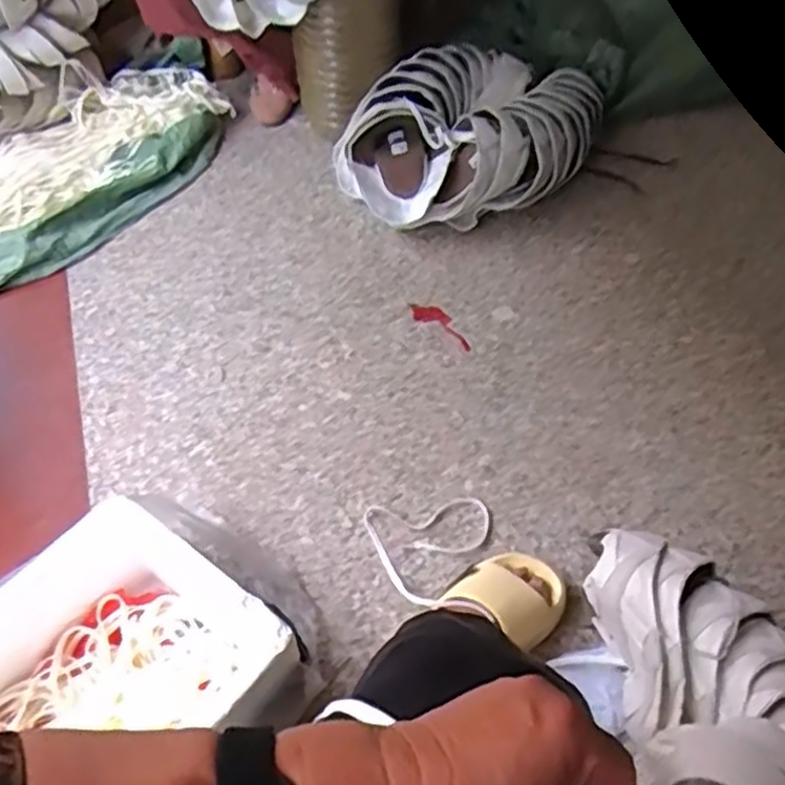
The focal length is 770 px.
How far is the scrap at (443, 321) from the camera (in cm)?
117.8
